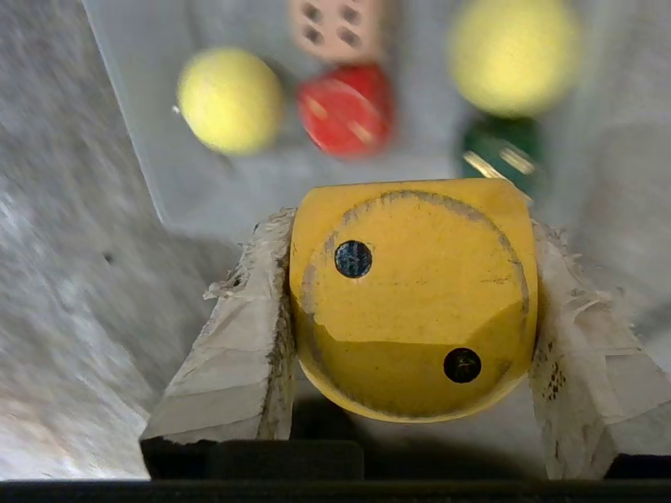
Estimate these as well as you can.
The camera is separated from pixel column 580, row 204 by 12.0 inches.
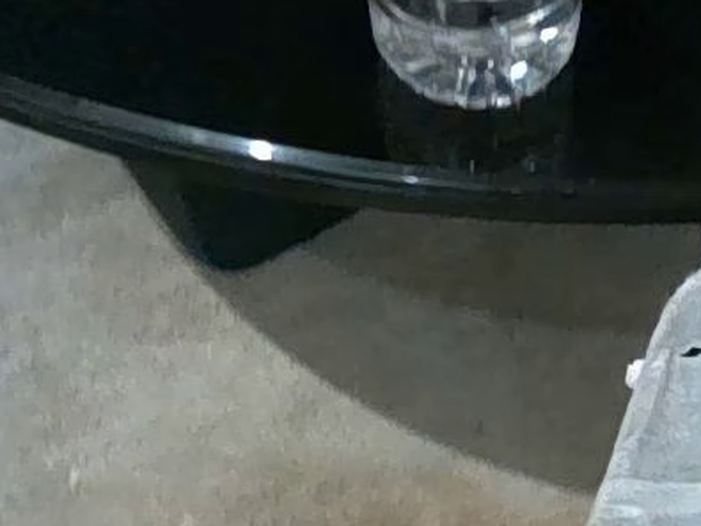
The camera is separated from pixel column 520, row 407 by 30.7 inches.
